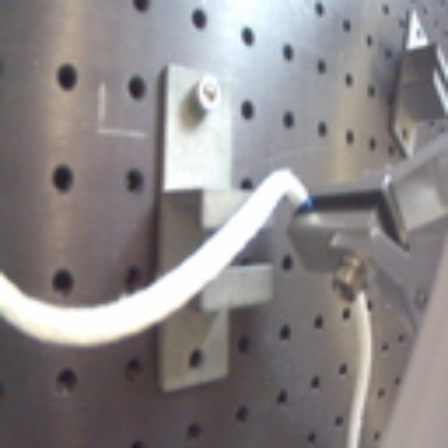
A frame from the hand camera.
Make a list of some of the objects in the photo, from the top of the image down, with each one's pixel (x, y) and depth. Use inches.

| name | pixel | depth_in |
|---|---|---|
| grey metal bracket | [421, 92] | 8.5 |
| silver screw | [208, 92] | 5.1 |
| grey metal bracket | [197, 194] | 4.2 |

